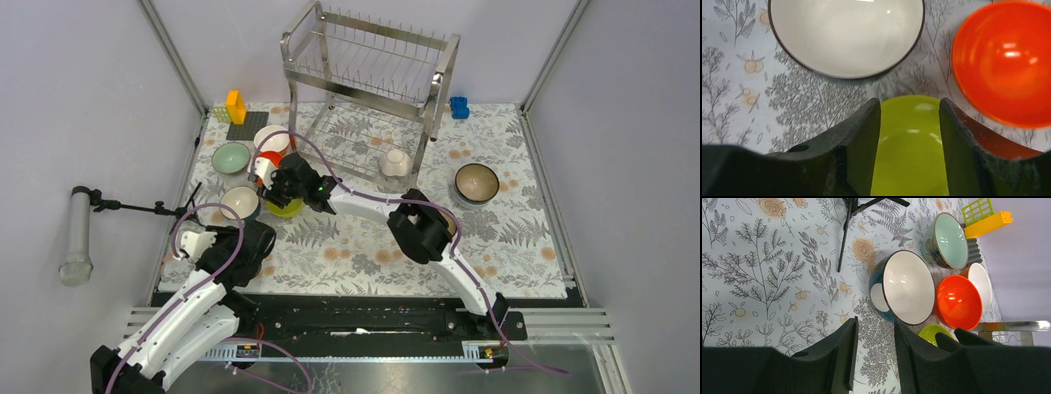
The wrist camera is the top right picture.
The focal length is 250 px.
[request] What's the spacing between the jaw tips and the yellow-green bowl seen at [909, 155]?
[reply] 0.087 m
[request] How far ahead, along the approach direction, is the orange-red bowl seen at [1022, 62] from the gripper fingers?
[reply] 0.074 m
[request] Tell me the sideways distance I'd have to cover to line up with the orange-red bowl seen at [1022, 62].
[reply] right by 0.106 m
